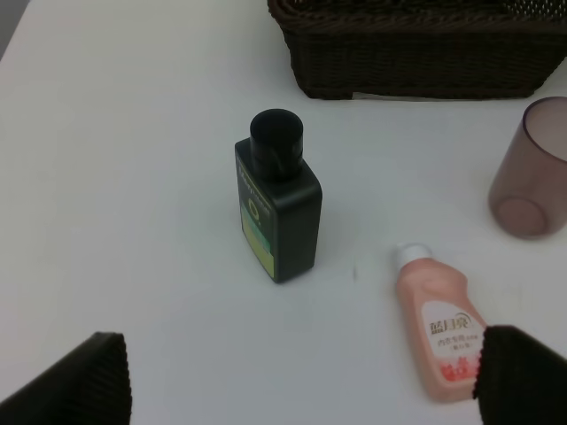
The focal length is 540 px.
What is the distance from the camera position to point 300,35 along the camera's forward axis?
46.9cm

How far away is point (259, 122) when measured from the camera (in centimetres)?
33.0

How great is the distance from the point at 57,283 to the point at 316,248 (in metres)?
0.203

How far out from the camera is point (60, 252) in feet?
1.435

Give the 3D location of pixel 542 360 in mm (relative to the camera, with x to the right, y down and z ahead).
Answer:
(45, 26, 95)

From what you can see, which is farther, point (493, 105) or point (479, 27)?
point (493, 105)

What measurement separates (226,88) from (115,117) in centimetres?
11.4

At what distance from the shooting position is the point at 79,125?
1.710ft

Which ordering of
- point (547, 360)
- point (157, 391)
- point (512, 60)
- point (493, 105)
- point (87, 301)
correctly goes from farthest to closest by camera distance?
point (493, 105)
point (512, 60)
point (87, 301)
point (157, 391)
point (547, 360)

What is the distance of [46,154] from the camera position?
19.62 inches

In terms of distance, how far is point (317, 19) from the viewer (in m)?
0.455

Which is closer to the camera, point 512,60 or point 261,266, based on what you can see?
point 261,266

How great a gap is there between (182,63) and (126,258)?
24.4cm

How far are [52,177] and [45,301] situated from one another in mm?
123

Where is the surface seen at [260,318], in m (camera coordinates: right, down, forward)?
(-0.017, 0.081, 0.407)

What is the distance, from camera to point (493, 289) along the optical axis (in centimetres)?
42.4

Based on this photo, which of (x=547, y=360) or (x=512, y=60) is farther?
(x=512, y=60)

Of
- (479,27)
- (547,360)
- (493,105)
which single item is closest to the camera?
(547,360)

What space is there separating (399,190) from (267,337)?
0.593ft

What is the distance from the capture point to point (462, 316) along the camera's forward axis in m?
0.373

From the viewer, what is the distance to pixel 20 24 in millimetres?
610

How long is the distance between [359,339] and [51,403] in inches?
13.13

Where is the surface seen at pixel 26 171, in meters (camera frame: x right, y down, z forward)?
(-0.229, -0.035, 0.486)
